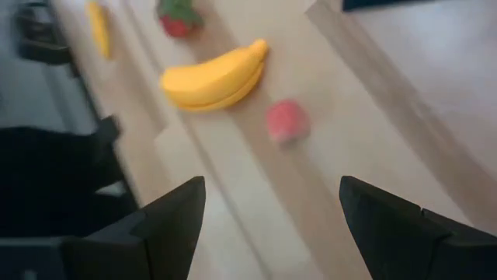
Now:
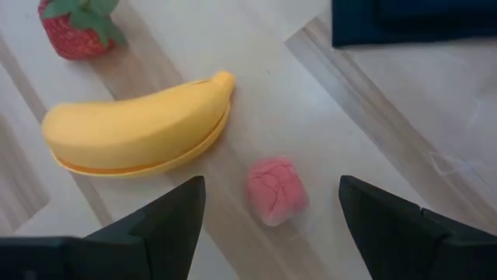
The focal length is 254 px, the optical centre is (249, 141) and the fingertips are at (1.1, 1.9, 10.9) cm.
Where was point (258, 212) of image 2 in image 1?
[270, 131]
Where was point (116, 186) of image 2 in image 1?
[200, 118]
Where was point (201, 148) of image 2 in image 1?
[241, 93]
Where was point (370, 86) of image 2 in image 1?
[369, 42]
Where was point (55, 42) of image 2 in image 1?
[164, 29]
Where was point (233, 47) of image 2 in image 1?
[269, 19]
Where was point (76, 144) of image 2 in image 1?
[176, 89]
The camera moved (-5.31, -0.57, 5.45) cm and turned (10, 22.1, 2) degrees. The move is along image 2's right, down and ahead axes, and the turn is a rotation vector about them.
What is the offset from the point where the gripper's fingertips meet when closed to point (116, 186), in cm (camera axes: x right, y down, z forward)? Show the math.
Match in image 1: (200, 118)
Lens distortion: small
Without the rotation = (200, 118) rotated by (-10, -22.1, -2) degrees = (84, 167)
Disparity in x = 84 - 116 = -32 px
Pixels from centre = 84 - 249 = -165 px
Depth = (focal length * move right - pixels from centre * move ahead) / disparity = (254 * (-5.31) - (-165) * 5.45) / (-32) = (-1348.74 - (-899.25)) / (-32) = -449.49 / (-32) = 14.0 cm
Right of the camera = (x - centre x) * depth / focal length = (116 - 249) * 14.0 / 254 = -7.3 cm
Down from the camera = (y - centre y) * depth / focal length = (186 - 141) * 14.0 / 254 = 2.5 cm
Offset = (right, down, depth) - fingertips = (-7.3, 2.5, 14.0) - (1.1, 1.9, 10.9) = (-8.4, 0.6, 3.1) cm
Between the fingers? no
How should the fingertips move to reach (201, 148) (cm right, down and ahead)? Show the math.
Match in image 1: (241, 93)
Lens distortion: small
Without the rotation = (241, 93) rotated by (-10, -22.1, -2) degrees = (136, 138)
Disparity in x = 136 - 201 = -65 px
Pixels from centre = 136 - 249 = -113 px
Depth = (focal length * move right - pixels from centre * move ahead) / disparity = (254 * (-5.31) - (-113) * 5.45) / (-65) = (-1348.74 - (-615.85)) / (-65) = -732.89 / (-65) = 11.3 cm
Right of the camera = (x - centre x) * depth / focal length = (201 - 249) * 11.3 / 254 = -2.1 cm
Down from the camera = (y - centre y) * depth / focal length = (148 - 141) * 11.3 / 254 = 0.3 cm
Offset = (right, down, depth) - fingertips = (-2.1, 0.3, 11.3) - (1.1, 1.9, 10.9) = (-3.2, -1.6, 0.4) cm
Between the fingers? maybe
